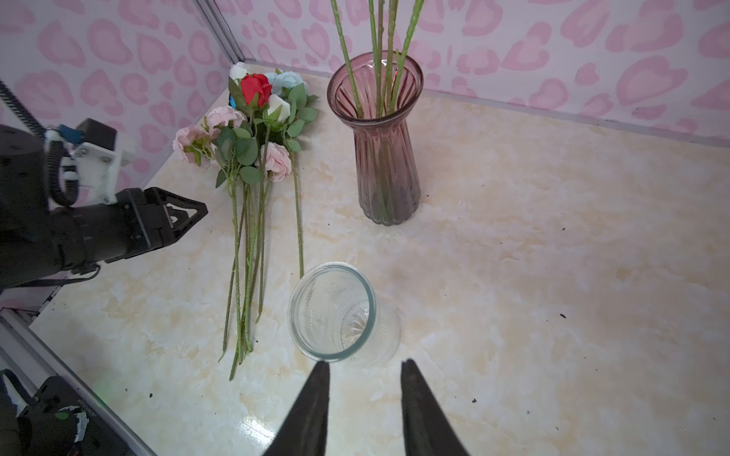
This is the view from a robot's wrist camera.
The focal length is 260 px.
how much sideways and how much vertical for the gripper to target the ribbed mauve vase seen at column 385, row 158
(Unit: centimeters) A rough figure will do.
right: 3; up: 2
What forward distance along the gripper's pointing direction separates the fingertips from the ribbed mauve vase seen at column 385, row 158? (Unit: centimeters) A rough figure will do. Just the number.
24
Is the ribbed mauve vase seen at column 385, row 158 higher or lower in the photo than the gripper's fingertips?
higher
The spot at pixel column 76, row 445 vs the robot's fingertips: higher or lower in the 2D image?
lower
